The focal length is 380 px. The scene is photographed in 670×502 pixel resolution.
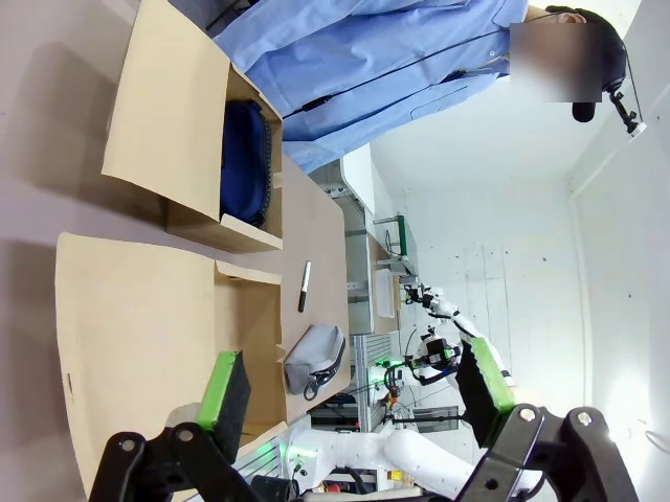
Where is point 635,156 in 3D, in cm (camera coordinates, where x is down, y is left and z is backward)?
(-80.6, -241.9, -228.8)

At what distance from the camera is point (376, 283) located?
7.154 ft

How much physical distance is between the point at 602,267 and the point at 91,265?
388.7cm

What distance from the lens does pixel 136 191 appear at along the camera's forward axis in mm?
405

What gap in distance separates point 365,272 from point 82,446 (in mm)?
1939

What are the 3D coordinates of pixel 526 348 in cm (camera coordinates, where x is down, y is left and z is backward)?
(94.8, -196.4, -348.8)

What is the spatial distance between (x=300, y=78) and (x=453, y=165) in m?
3.183

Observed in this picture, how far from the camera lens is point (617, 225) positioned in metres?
2.707

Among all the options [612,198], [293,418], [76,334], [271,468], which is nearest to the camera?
[76,334]

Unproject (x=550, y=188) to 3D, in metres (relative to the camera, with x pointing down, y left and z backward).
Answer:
(-0.738, -2.341, -3.633)

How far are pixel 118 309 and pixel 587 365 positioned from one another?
416.5 cm

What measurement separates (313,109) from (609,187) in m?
3.227

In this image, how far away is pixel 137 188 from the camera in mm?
407

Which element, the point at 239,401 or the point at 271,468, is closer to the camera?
the point at 239,401

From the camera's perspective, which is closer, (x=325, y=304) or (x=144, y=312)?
(x=144, y=312)

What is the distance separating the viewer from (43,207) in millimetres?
278

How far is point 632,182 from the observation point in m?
2.388

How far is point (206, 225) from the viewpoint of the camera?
1.437ft

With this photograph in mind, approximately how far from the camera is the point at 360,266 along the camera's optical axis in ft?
7.038

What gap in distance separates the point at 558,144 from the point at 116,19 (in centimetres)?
371.9

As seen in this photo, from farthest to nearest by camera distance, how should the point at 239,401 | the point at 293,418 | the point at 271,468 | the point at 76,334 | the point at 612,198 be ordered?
the point at 612,198, the point at 271,468, the point at 293,418, the point at 76,334, the point at 239,401

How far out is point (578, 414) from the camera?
0.089 metres

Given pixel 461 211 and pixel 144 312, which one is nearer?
pixel 144 312
